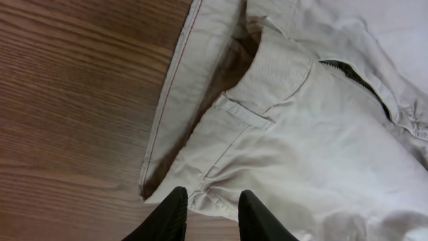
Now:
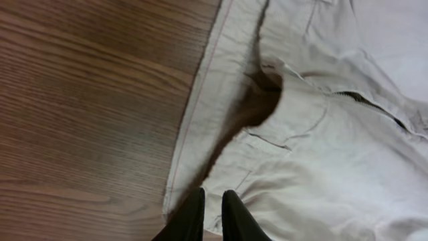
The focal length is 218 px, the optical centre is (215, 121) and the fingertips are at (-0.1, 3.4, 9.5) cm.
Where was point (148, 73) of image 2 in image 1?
[152, 57]
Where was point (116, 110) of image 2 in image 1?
[122, 96]
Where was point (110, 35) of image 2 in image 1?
[114, 18]
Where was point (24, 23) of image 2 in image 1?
[28, 7]
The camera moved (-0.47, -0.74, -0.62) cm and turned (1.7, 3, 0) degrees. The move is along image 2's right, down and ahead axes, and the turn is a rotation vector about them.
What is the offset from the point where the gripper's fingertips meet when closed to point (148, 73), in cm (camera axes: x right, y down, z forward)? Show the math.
In image 1: (152, 57)
Lens distortion: small
Corrected for the turn = (152, 57) rotated by (-1.7, -3, 0) degrees = (140, 63)
Shift in y = 63 − 73 = -10 px
Pixels from centre = 63 − 121 = -58 px
Depth = (focal length × move down − pixels from centre × move ahead) ÷ shift = (218 × (-0.74) − (-58) × (-0.62)) ÷ (-10) = (-161.32 − 35.96) ÷ (-10) = -197.28 ÷ (-10) = 19.7 cm
Right of the camera = (x − centre x) × depth ÷ focal length = (148 − 215) × 19.7 ÷ 218 = -6.1 cm
Down from the camera = (y − centre y) × depth ÷ focal length = (73 − 121) × 19.7 ÷ 218 = -4.3 cm
From the fingertips = (right, down, depth) − fingertips = (-6.1, -4.3, 19.7) − (-0.1, 3.4, 9.5) = (-6.0, -7.7, 10.2) cm
Between the fingers? no
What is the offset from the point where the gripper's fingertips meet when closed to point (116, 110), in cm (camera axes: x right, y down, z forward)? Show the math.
In image 1: (122, 96)
Lens distortion: small
Corrected for the turn = (122, 96) rotated by (-1.7, -3, 0) degrees = (108, 102)
Shift in x = 108 − 116 = -8 px, too small to triangulate
Depth ≈ 21.1 cm
Right of the camera = (x − centre x) × depth ÷ focal length = (116 − 215) × 21.1 ÷ 218 = -9.6 cm
Down from the camera = (y − centre y) × depth ÷ focal length = (110 − 121) × 21.1 ÷ 218 = -1.1 cm
From the fingertips = (right, down, depth) − fingertips = (-9.6, -1.1, 21.1) − (-0.1, 3.4, 9.5) = (-9.5, -4.5, 11.6) cm
Between the fingers? no
